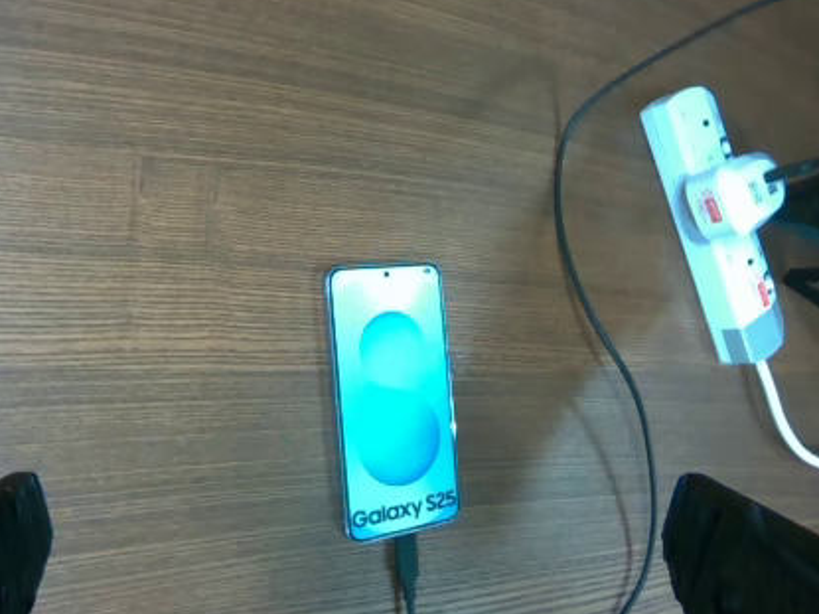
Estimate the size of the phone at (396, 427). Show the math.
Actual size ≈ 14.5 cm
Edge pixels: (382, 265), (405, 531)
Size in the image = √((405 − 382)² + (531 − 265)²) = 267 px
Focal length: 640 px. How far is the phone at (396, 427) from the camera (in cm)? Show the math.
Distance = focal length × actual size ÷ size in the image = 640 × 14.5 ÷ 267 = 34.8 cm
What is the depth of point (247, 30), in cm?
34.1
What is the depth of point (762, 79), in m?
0.544
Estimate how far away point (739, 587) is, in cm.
7.9
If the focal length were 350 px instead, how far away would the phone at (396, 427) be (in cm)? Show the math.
Distance = focal length × actual size ÷ size in the image = 350 × 14.5 ÷ 267 = 19.0 cm
